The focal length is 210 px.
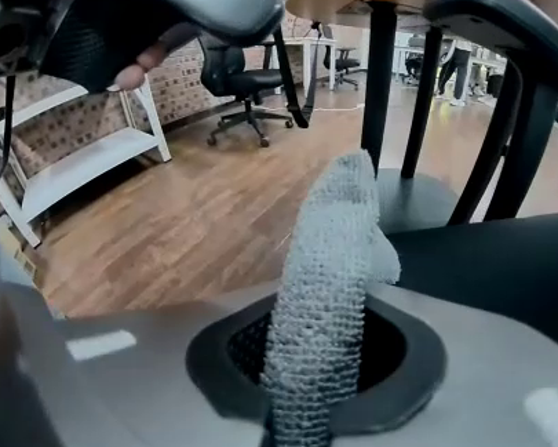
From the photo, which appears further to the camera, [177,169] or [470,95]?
[470,95]

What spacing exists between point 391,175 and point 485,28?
1027 millimetres

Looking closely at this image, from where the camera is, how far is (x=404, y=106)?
1901 millimetres

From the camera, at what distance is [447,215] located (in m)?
0.704

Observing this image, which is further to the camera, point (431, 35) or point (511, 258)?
point (431, 35)

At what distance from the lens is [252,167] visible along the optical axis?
3.849 feet

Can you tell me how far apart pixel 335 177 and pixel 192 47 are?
2305 millimetres

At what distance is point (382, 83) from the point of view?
44.1cm

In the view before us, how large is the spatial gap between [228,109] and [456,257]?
242.8 centimetres

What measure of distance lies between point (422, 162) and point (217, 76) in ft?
4.631

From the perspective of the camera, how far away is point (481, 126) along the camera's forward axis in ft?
4.535

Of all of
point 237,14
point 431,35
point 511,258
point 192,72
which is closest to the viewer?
point 237,14

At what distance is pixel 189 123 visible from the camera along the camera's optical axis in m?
1.879

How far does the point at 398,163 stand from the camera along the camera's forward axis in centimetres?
107.8

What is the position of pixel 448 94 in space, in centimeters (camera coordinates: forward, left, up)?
(205.2, -253.1, 186.9)

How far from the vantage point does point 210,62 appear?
3.477 ft

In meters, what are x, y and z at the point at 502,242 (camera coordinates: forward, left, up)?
(0.119, -0.187, -0.029)
